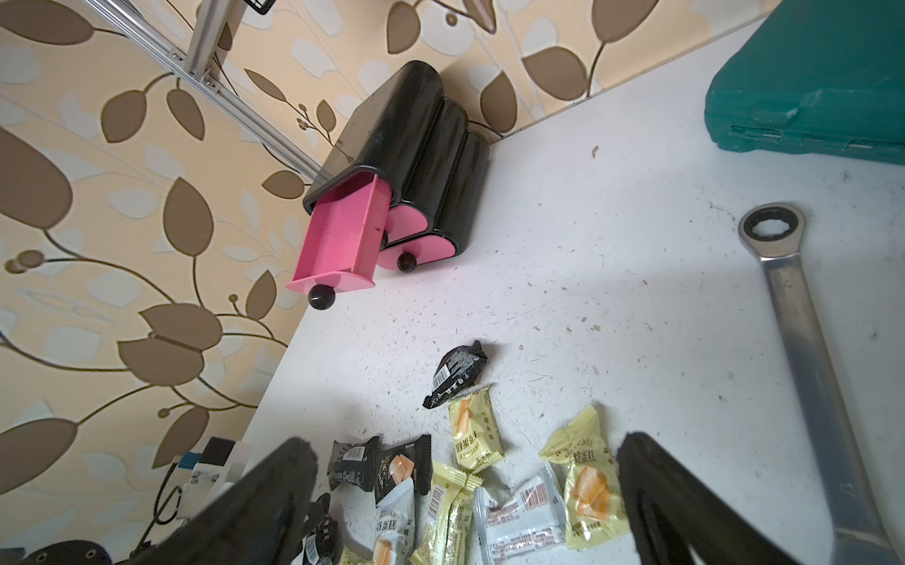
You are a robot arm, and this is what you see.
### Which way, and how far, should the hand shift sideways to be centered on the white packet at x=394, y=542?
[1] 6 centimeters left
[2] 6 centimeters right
[1] 6 centimeters left

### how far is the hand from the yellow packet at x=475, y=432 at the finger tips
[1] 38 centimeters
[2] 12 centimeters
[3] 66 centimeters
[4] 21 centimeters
[4] 21 centimeters

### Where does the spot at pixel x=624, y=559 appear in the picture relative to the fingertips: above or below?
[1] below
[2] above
[1] below

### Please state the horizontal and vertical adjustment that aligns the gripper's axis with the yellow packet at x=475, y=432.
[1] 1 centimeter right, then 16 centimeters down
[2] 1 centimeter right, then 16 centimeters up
[1] 1 centimeter right, then 16 centimeters down

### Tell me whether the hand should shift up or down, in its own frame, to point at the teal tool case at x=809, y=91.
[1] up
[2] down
[1] up

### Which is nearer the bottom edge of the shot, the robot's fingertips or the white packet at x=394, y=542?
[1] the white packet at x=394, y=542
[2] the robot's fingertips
[1] the white packet at x=394, y=542

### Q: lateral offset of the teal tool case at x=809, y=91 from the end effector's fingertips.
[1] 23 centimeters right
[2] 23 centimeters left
[1] 23 centimeters right

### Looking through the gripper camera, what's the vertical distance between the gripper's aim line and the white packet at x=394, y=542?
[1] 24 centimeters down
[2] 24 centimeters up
[1] 24 centimeters down

